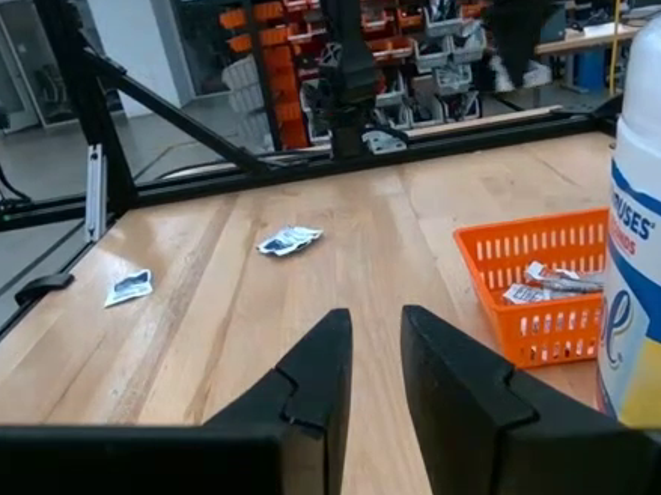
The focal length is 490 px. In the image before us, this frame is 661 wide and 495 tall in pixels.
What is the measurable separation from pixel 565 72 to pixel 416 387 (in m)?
4.183

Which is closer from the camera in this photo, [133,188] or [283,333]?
[283,333]

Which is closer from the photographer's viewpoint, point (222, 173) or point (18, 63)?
point (222, 173)

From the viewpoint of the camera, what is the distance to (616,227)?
13.5 centimetres

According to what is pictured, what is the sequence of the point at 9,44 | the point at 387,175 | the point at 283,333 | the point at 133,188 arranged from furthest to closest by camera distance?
the point at 9,44
the point at 133,188
the point at 387,175
the point at 283,333

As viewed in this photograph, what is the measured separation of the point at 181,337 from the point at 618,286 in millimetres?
351

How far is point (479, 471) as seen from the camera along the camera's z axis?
2.57 inches

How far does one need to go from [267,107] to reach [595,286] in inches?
113.84

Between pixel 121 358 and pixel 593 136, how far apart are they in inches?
26.31

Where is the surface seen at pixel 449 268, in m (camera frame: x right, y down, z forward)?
(0.107, 0.019, 0.441)

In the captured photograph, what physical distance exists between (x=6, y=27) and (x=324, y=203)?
16.523 ft

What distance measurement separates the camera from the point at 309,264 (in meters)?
0.495

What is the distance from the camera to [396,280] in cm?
43.7

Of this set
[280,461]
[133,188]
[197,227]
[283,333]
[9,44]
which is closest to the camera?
[280,461]

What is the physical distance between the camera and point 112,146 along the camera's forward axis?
72.1 centimetres

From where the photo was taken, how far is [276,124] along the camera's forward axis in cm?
304.1

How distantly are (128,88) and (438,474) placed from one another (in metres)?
0.732

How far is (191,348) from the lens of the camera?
1.302 ft

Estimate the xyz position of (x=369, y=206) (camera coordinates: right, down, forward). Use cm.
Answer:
(4.8, -5.0, 60.5)

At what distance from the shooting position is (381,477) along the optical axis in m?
0.262

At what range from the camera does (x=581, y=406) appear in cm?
6.2

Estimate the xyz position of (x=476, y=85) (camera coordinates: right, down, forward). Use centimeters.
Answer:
(65.2, -72.7, 217.4)
